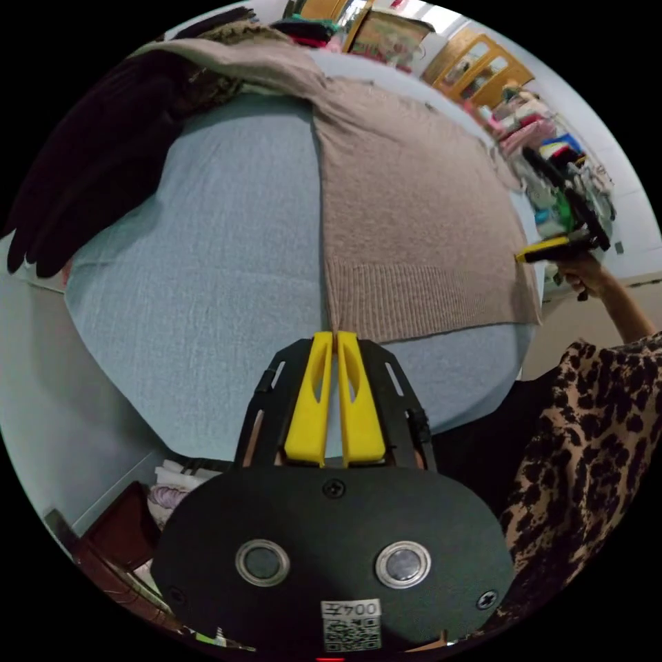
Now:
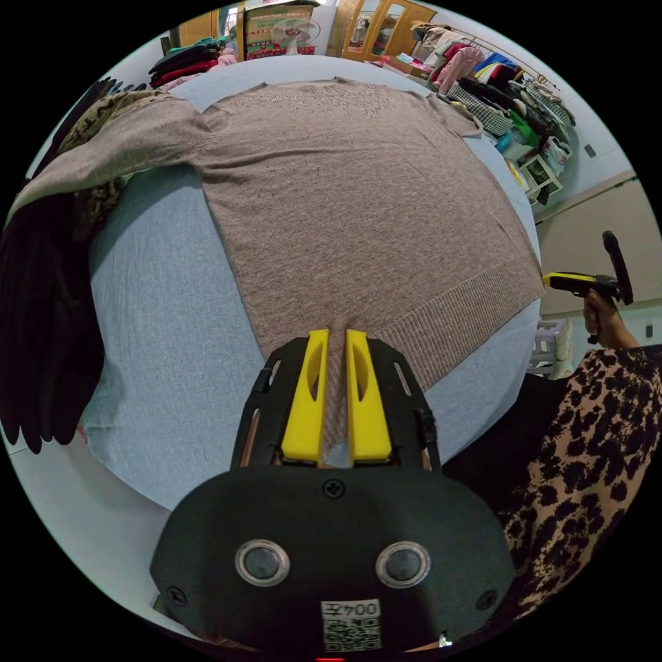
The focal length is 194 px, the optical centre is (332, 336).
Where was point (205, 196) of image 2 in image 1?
[313, 127]
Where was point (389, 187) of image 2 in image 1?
[444, 187]
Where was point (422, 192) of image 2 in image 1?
[465, 202]
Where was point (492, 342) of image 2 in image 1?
[493, 330]
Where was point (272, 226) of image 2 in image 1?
[360, 167]
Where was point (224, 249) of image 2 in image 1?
[319, 161]
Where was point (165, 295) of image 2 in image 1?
[252, 168]
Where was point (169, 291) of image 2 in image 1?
[258, 167]
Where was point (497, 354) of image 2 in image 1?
[495, 344]
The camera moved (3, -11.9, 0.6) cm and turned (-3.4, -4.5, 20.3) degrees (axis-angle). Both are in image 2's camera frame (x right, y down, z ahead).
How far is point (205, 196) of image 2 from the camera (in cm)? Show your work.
In image 1: (313, 127)
Lens distortion: too large to triangulate
Depth by eye ~ 16.1 cm
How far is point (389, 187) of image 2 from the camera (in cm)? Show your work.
In image 1: (444, 187)
Lens distortion: too large to triangulate
Depth by eye ~ 19.2 cm
